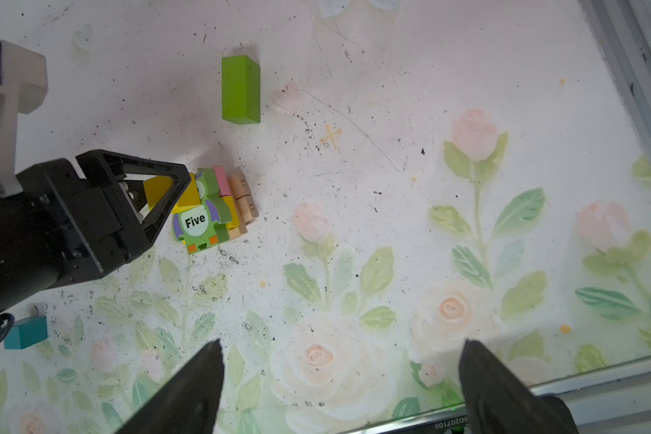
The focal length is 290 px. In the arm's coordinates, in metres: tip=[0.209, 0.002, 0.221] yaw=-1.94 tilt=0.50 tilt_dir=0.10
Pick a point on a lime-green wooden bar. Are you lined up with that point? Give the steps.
Lime-green wooden bar: pixel (241, 90)
Going straight down, the gripper lands at: (389, 237)
Gap right in the image ≈ -0.148 m
Gap up in the image ≈ 0.142 m
Image right, in the arm's axes = (cos(yaw), sin(yaw)) = (cos(-1.94), sin(-1.94)) = (-0.361, -0.933)
Image up, in the arm's axes = (-sin(yaw), cos(yaw)) = (0.933, -0.361)
Move = gap right × image right + gap up × image up = -0.148 × (-0.361, -0.933) + 0.142 × (0.933, -0.361) = (0.186, 0.087) m
Target = tip + move = (0.209, 0.002) + (0.186, 0.087) = (0.395, 0.089) m
Length of the move = √(0.186² + 0.087²) = 0.205 m
Lined up (within 0.02 m)? 0.205 ≥ 0.02, so no
